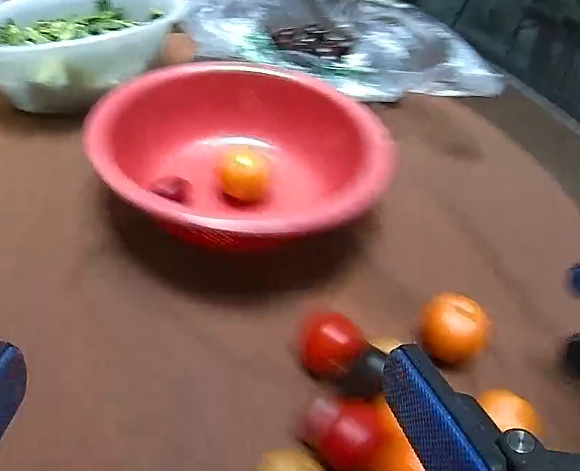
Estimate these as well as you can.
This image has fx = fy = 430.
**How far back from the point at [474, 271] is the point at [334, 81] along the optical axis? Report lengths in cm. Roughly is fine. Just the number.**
8

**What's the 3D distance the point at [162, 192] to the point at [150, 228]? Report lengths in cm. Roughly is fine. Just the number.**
3

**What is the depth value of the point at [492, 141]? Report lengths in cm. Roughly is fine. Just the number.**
48

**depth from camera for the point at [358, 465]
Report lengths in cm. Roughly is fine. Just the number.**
17

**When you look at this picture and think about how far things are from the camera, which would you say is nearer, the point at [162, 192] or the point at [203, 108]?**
point at [162, 192]

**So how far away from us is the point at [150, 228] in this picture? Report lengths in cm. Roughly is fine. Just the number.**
29

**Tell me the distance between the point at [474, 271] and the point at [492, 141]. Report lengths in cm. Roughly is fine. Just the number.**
24

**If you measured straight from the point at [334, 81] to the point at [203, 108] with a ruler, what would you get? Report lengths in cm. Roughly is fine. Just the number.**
13

